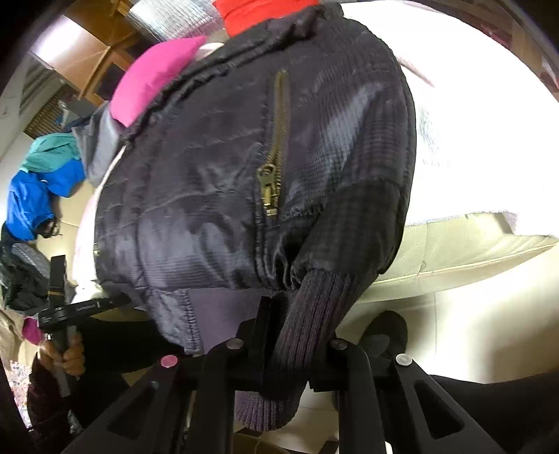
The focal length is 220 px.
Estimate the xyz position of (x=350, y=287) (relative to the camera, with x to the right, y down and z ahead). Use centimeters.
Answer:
(2.4, 1.5, 7.4)

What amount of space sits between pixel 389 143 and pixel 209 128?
0.159 metres

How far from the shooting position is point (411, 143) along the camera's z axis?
0.082 m

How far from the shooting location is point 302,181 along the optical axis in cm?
10.9

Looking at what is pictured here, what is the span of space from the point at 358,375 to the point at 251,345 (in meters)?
0.040

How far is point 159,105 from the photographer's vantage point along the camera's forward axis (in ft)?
0.902

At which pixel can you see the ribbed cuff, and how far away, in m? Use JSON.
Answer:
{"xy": [307, 335], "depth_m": 0.074}

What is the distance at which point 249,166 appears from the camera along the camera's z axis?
0.454 ft

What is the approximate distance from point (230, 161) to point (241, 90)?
88 millimetres

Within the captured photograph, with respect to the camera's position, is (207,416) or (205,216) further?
(205,216)

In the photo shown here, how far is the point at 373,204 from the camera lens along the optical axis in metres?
0.077

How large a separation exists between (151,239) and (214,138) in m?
0.109

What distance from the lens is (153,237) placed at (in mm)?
174

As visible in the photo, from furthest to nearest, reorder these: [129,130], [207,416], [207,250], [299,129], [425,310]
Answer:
1. [425,310]
2. [129,130]
3. [207,250]
4. [299,129]
5. [207,416]

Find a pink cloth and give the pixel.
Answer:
(157, 77)

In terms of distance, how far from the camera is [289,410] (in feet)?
0.208

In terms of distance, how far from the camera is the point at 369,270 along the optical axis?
75 mm

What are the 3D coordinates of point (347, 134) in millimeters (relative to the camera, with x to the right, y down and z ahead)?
(33, -57, 95)

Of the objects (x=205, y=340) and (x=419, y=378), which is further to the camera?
(x=205, y=340)
